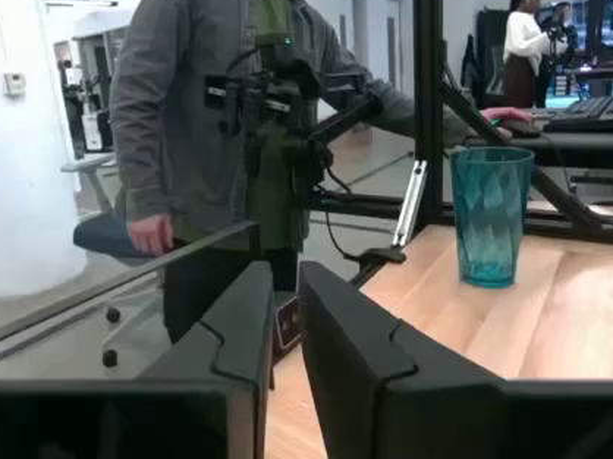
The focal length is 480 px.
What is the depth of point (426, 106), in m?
0.753
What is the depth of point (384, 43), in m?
5.355
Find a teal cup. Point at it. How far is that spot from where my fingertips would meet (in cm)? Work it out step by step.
Where the fingertips would meet: at (293, 281), depth ≈ 10.9 cm
Teal cup: at (492, 170), depth ≈ 53.3 cm
Ahead = object depth − fingertip depth = 53.3 − 10.9 = 42.4 cm
Right of the fingertips ≈ 26.5 cm
Down from the fingertips ≈ -5.2 cm
Straight-line distance = √(ahead² + right² + down²) = √(42.4² + 26.5² + (-5.2)²) = 50.3 cm
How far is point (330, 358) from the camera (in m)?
0.081
